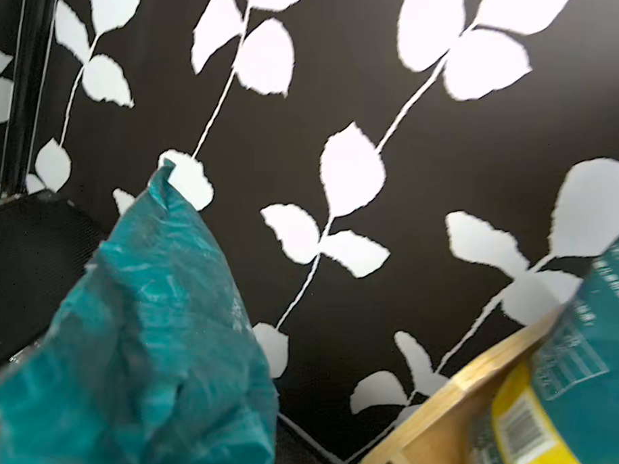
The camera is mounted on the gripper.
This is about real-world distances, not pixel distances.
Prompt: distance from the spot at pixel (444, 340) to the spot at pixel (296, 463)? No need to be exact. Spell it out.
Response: twenty-seven centimetres

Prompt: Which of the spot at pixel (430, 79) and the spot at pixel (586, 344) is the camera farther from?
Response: the spot at pixel (430, 79)

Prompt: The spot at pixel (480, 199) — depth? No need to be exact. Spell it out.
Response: fifty-three centimetres

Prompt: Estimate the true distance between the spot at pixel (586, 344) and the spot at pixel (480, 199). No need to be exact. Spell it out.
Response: twenty-seven centimetres

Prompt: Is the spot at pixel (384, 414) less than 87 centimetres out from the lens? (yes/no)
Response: yes

